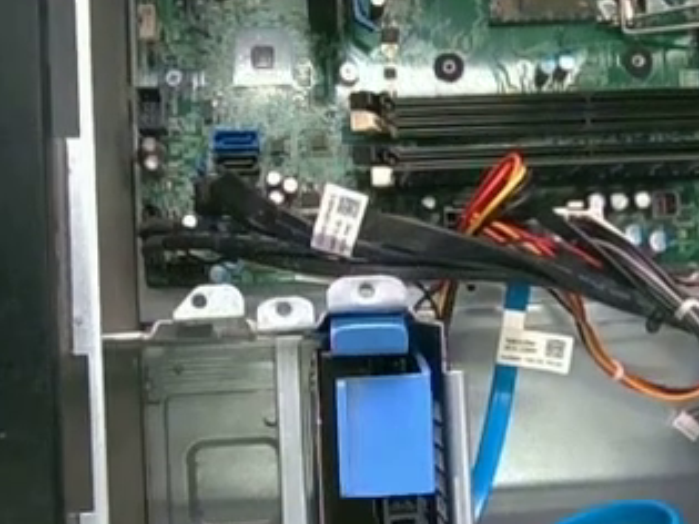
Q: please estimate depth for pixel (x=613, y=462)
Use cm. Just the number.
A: 34.5
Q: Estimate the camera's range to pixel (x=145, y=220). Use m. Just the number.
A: 0.326
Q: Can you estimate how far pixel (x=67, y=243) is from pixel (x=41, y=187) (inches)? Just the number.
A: 0.5
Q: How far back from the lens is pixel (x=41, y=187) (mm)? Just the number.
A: 176
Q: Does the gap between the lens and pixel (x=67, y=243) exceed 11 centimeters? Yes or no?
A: yes
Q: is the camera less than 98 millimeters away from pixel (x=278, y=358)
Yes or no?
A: no
